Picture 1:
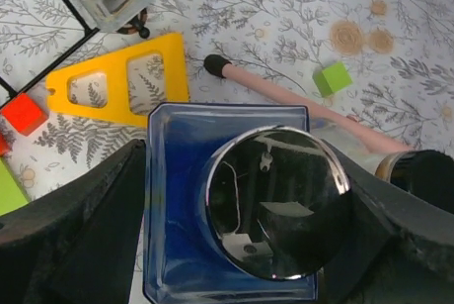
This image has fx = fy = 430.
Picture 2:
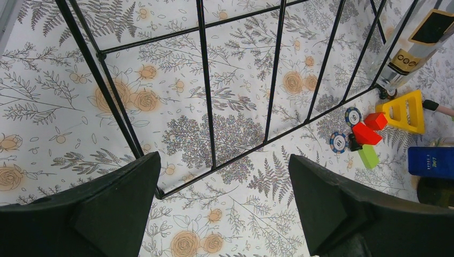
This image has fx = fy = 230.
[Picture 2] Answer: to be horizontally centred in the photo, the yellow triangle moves left.
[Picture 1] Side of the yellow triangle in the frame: left.
